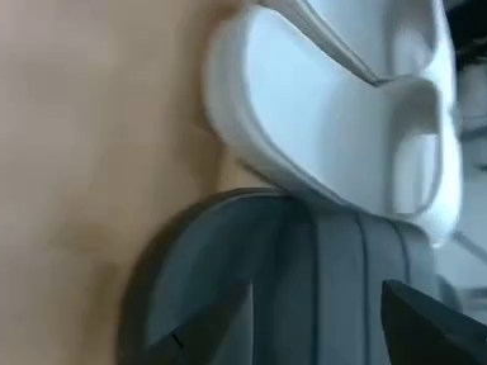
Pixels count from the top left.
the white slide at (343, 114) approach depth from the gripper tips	15 centimeters
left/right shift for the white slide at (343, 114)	2 centimeters right
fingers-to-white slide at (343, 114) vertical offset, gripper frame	3 centimeters up
